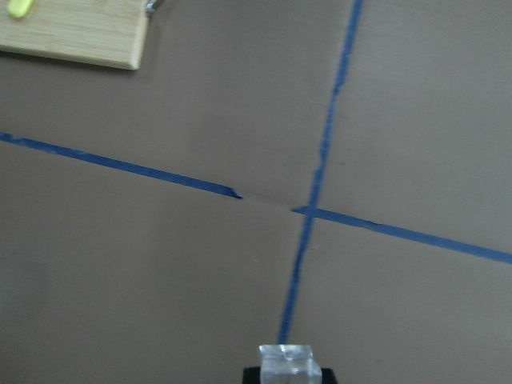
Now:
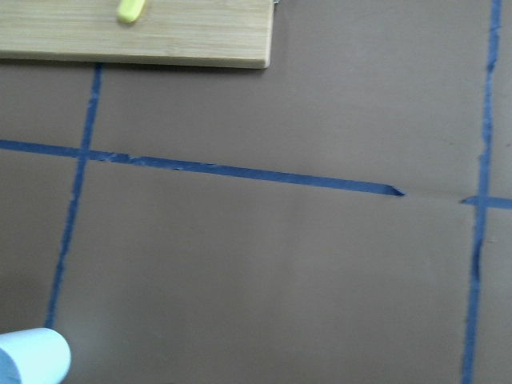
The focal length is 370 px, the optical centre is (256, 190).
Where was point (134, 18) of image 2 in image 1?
[21, 15]
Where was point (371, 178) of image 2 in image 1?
[215, 179]
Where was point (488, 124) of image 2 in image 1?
[326, 142]
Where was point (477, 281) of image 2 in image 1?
[295, 282]
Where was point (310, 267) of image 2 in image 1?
[151, 253]
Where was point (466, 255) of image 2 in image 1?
[287, 257]
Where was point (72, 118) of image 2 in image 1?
out of view
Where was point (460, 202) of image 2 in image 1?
[291, 210]
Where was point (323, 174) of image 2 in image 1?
[174, 172]
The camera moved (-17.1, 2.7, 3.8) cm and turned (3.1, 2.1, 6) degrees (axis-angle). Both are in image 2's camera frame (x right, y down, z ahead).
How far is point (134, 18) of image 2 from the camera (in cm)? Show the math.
Match in image 1: (21, 15)
Lens distortion: small
Corrected for the turn = (21, 15) rotated by (-3.1, -2.1, -6) degrees = (-9, 61)
Disparity in x = -9 - 134 = -143 px
Pixels from centre = -9 - 256 = -265 px
Depth = (focal length * move right - pixels from centre * move ahead) / disparity = (370 * (-17.1) - (-265) * 3.8) / (-143) = (-6327 - (-1007)) / (-143) = -5320 / (-143) = 37.2 cm
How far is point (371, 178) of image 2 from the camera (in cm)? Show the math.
Match in image 1: (215, 179)
Lens distortion: small
Corrected for the turn = (215, 179) rotated by (-3.1, -2.1, -6) degrees = (201, 204)
Disparity in x = 201 - 371 = -170 px
Pixels from centre = 201 - 256 = -55 px
Depth = (focal length * move right - pixels from centre * move ahead) / disparity = (370 * (-17.1) - (-55) * 3.8) / (-170) = (-6327 - (-209)) / (-170) = -6118 / (-170) = 36.0 cm
